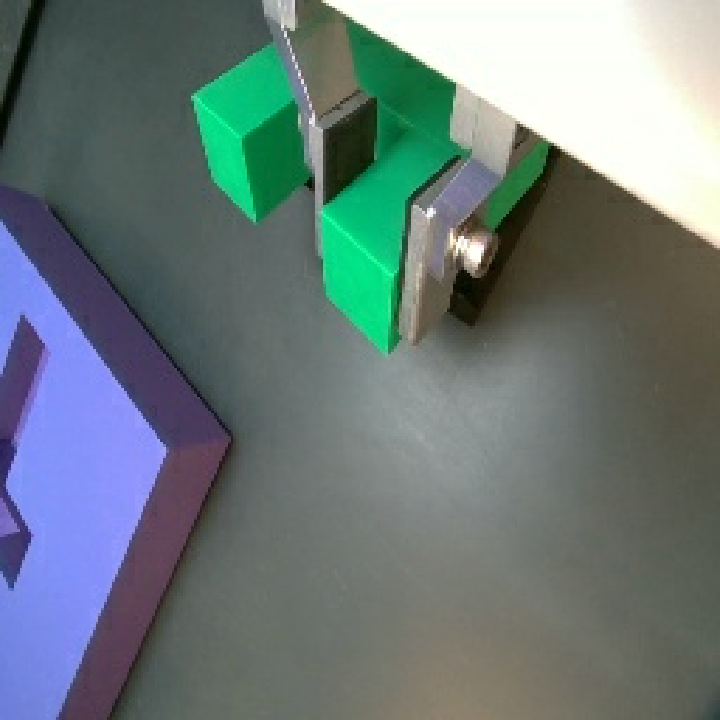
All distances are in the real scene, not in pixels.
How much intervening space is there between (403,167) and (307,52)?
0.045 meters

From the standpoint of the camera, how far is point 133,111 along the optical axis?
309 mm

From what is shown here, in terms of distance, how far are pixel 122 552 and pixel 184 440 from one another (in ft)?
0.179

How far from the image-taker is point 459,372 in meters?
0.216

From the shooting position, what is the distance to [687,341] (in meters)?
0.179

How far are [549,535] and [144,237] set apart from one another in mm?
283

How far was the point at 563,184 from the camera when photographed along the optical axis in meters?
0.199

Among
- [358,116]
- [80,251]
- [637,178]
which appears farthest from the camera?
[80,251]

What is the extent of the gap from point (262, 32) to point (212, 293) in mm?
124

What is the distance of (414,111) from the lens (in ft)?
0.556

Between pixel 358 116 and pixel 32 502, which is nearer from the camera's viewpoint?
pixel 358 116

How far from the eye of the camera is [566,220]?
198mm

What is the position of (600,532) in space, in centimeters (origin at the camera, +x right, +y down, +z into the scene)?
(10.9, 5.6, 19.0)

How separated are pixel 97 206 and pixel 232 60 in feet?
0.440

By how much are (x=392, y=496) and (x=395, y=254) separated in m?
0.120

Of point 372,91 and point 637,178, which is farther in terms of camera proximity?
point 372,91

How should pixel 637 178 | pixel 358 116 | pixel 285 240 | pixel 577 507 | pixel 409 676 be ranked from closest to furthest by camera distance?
1. pixel 637 178
2. pixel 358 116
3. pixel 577 507
4. pixel 409 676
5. pixel 285 240

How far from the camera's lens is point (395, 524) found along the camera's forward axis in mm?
227

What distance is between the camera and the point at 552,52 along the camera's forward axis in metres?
0.065

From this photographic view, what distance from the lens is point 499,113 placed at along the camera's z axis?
0.100 m

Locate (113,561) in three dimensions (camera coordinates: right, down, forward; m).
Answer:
(-0.126, 0.079, 0.232)

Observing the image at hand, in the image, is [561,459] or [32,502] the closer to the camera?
[561,459]

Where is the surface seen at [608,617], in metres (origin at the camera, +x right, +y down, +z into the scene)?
(0.111, 0.082, 0.188)
